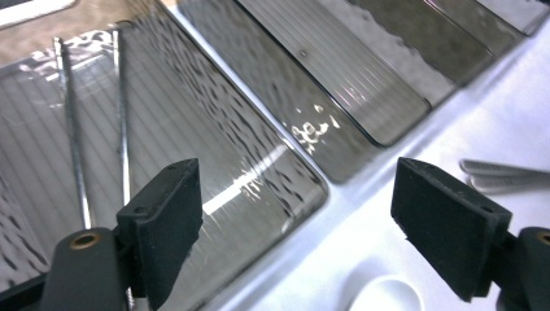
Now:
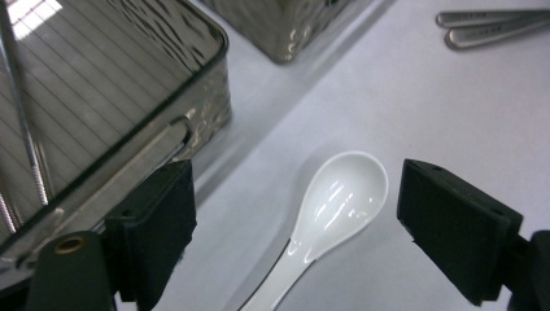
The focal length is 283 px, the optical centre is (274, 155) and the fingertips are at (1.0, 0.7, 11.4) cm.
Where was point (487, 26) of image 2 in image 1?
[500, 178]
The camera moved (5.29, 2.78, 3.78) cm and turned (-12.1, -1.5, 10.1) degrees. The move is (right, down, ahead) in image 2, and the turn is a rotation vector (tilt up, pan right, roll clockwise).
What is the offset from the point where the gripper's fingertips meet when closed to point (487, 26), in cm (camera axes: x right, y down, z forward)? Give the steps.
Same point in image 1: (500, 178)
Lens distortion: small
With the camera's turn undone = (500, 178) rotated by (12.1, 1.5, -10.1) degrees = (512, 75)
Disparity in y = 75 - 26 = 49 px
Pixels from centre = 75 - 155 = -80 px
Depth = (focal length × move down - pixels from centre × move ahead) / disparity = (283 × 2.78 - (-80) × 3.78) / 49 = (786.74 - (-302.4)) / 49 = 1089.14 / 49 = 22.2 cm
Right of the camera ≈ 16.9 cm
Down from the camera ≈ -10.3 cm
From the fingertips = (right, down, depth) - fingertips = (16.9, -10.3, 22.2) - (1.0, 0.7, 11.4) = (15.9, -11.0, 10.8) cm
Would closing now pinch that exact spot? no
